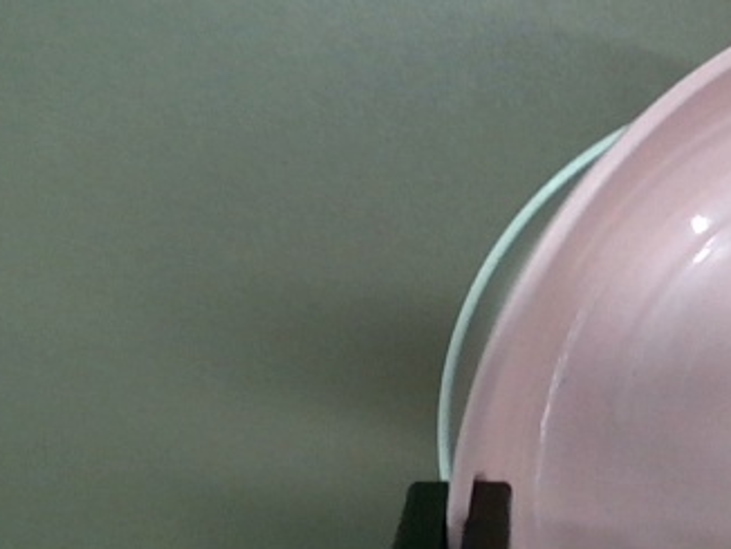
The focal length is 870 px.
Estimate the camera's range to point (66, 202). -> 0.281 metres
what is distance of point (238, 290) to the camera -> 0.276 metres
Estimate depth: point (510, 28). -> 0.249 metres
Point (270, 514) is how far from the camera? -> 0.285 metres
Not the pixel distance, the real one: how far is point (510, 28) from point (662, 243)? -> 0.121 metres
